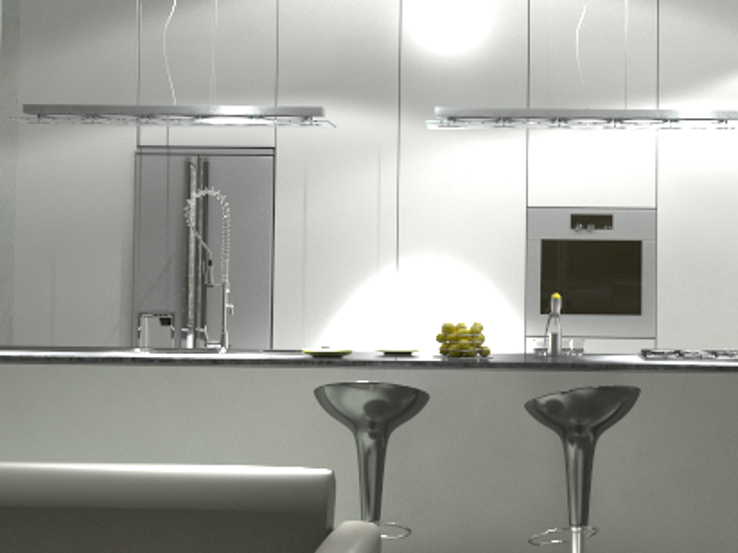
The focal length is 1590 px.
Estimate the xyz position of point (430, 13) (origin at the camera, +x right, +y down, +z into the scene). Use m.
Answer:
(0.33, -1.43, 8.63)

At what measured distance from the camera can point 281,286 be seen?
8.71 m

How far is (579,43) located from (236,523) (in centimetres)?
431

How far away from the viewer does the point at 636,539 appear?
21.7 feet

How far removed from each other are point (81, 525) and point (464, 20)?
4354 millimetres

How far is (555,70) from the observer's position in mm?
8549

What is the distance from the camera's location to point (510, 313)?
28.1ft

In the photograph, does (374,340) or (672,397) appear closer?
(672,397)

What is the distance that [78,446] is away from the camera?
6.88 m

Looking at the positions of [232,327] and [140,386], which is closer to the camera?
[140,386]

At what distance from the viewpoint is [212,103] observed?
8752 millimetres

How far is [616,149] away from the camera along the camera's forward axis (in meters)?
8.52

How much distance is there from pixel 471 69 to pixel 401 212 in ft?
2.85

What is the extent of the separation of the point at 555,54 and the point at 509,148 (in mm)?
567

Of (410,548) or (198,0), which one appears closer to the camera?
(410,548)

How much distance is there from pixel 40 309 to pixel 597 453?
3563 mm

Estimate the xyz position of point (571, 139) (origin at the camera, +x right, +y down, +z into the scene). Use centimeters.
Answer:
(110, -74, 854)

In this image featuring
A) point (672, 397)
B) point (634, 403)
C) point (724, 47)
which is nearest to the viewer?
point (634, 403)

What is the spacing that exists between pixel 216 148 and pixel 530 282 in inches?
74.5

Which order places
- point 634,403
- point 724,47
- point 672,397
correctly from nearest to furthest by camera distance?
1. point 634,403
2. point 672,397
3. point 724,47

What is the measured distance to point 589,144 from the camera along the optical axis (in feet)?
28.0

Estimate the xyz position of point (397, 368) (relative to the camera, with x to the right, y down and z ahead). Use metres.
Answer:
(0.12, 0.39, 6.73)

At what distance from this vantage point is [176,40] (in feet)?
28.8
